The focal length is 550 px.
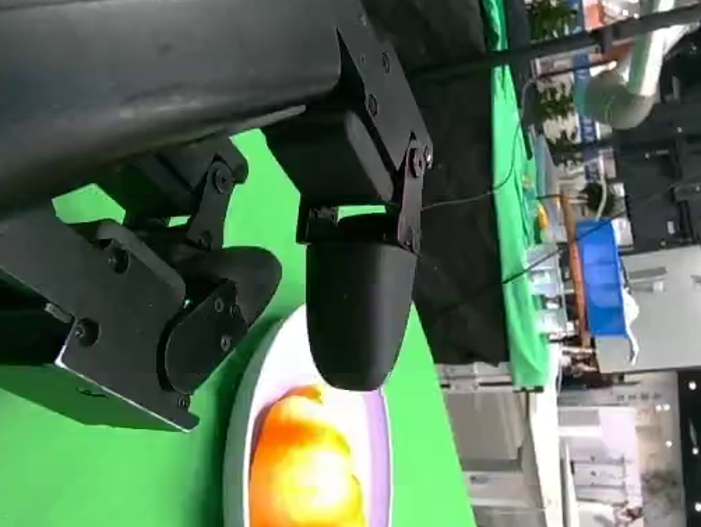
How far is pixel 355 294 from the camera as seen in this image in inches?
5.87

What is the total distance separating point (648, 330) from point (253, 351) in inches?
55.38

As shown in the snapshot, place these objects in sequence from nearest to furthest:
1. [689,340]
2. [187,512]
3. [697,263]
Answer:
[187,512] < [689,340] < [697,263]

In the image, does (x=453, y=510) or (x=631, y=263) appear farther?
(x=631, y=263)

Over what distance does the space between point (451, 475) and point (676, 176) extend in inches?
83.04

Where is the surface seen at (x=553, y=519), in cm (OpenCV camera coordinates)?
(51.6, 65.1, 141.2)

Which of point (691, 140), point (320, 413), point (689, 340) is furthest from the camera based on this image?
point (691, 140)

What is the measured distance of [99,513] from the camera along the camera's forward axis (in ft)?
0.654

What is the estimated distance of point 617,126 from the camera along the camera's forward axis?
1.557 meters

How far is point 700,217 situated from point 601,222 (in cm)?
134.7

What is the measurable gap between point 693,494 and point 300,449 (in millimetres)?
6530

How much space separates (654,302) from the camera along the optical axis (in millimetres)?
1518

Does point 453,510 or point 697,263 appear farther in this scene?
point 697,263

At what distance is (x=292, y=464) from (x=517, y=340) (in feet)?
2.924

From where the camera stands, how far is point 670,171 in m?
2.277

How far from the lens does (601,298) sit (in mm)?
1111

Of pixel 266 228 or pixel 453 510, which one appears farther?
pixel 453 510

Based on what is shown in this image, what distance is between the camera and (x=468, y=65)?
853 mm

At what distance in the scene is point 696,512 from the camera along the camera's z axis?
5327 millimetres

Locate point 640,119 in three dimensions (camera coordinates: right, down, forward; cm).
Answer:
(80.9, -40.3, 151.0)

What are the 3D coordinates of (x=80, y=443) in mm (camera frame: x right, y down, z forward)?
(-95, 64, 195)

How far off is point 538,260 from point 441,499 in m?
0.561

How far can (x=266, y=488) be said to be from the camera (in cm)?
26.9
